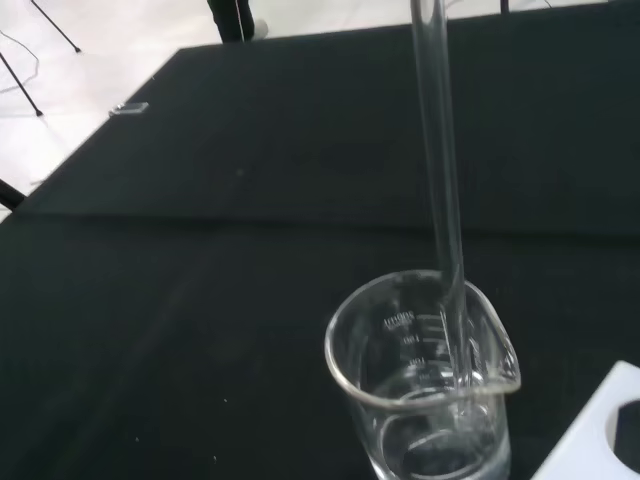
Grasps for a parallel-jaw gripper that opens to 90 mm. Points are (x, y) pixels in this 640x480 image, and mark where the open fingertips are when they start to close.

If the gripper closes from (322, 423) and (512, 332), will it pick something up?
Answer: Yes

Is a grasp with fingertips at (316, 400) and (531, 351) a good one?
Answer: Yes

